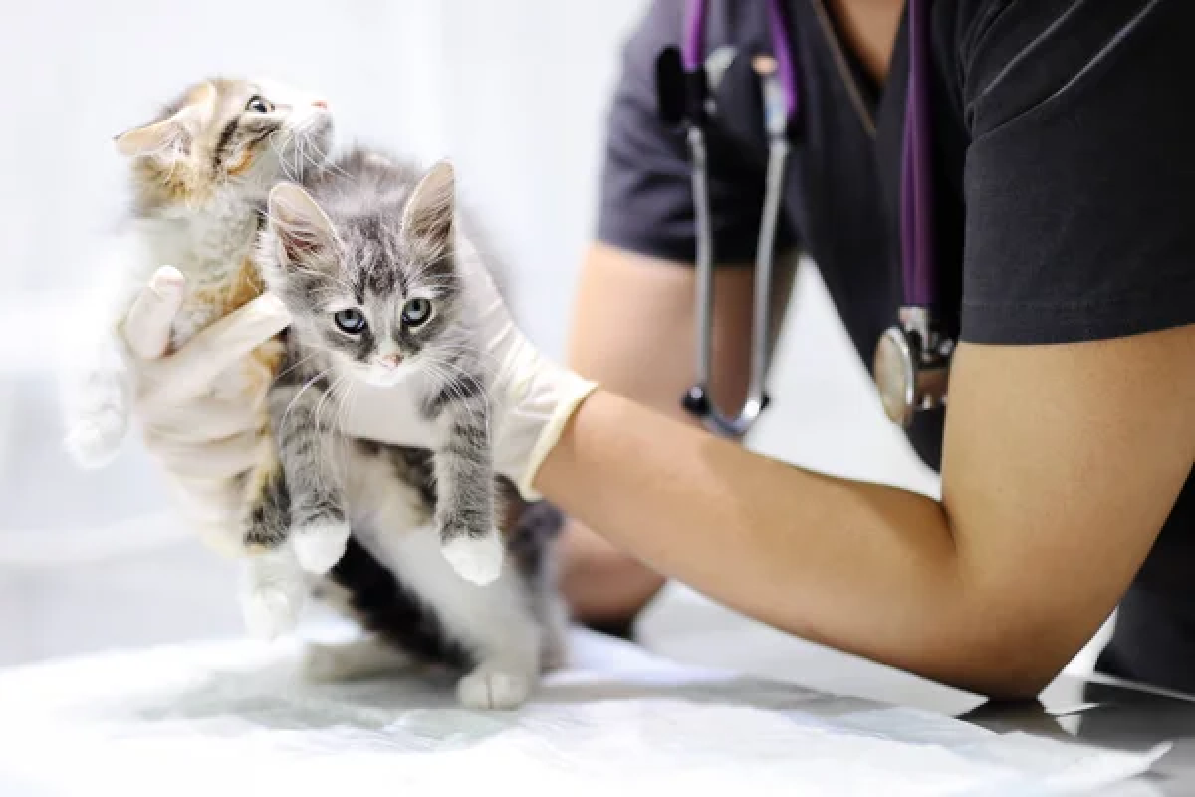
- depth reading for the stethoscope chest piece (cm): 88
- the gray tabby kitten_width (cm): 9
- the white latex glove @ x=194, y=407 distance from lens (cm): 84
